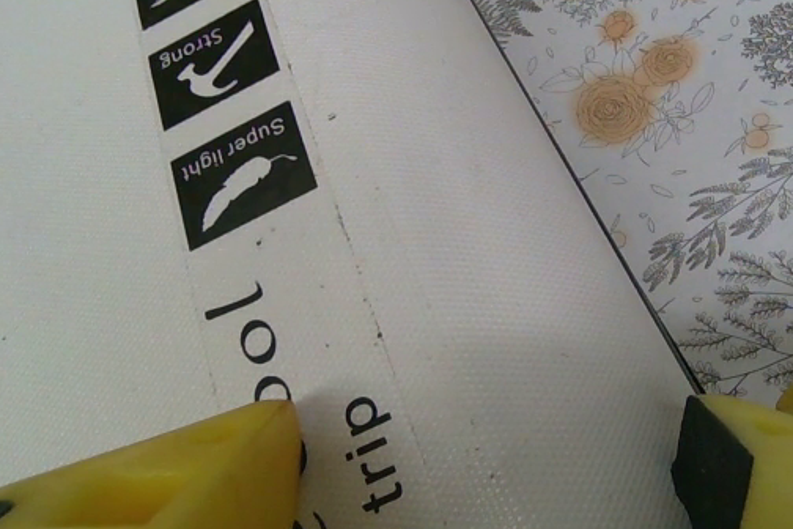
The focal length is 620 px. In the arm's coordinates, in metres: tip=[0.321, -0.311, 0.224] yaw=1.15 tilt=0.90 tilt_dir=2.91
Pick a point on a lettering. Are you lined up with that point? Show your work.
Lettering: pixel (365, 455)
Spot straight below the gripper: (519, 439)
Gap right in the image ≈ -0.027 m
Gap up in the image ≈ -0.002 m
Image right, in the arm's axes = (cos(yaw), sin(yaw)) = (cos(1.15), sin(1.15)) = (0.408, 0.913)
Image up, in the arm's axes = (-sin(yaw), cos(yaw)) = (-0.913, 0.408)
Move = gap right × image right + gap up × image up = -0.027 × (0.408, 0.913) + (-0.002) × (-0.913, 0.408) = (-0.009, -0.025) m
Goal = tip + move = (0.321, -0.311) + (-0.009, -0.025) = (0.312, -0.336) m
Length of the move = √((-0.009)² + (-0.025)²) = 0.027 m
Lined up (within 0.02 m)? 0.027 ≥ 0.02, so no
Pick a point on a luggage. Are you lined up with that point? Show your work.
Luggage: pixel (494, 238)
Spot straight below the gripper: (519, 439)
Gap right in the image ≈ -0.003 m
Gap up in the image ≈ 0.039 m
Image right, in the arm's axes = (cos(yaw), sin(yaw)) = (cos(1.15), sin(1.15)) = (0.408, 0.913)
Image up, in the arm's axes = (-sin(yaw), cos(yaw)) = (-0.913, 0.408)
Move = gap right × image right + gap up × image up = -0.003 × (0.408, 0.913) + 0.039 × (-0.913, 0.408) = (-0.037, 0.013) m
Goal = tip + move = (0.321, -0.311) + (-0.037, 0.013) = (0.284, -0.298) m
Length of the move = √((-0.037)² + 0.013²) = 0.039 m
Lined up (within 0.02 m)? 0.039 ≥ 0.02, so no
